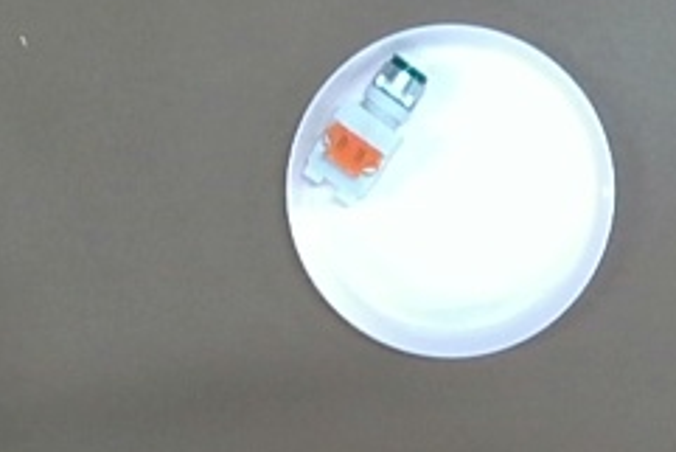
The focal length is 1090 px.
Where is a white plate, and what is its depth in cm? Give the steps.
Location: (475, 242)
Edge pixels: (450, 26), (450, 355)
Size in pixels = 355 - 26 = 329 px
Actual size ~ 18.3 cm
Depth = focal length * actual size / size in pixels = 1090 * 18.3 / 329 = 60.6 cm
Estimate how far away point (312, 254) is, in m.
0.618
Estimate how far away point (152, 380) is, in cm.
64.4
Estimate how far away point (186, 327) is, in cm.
63.8
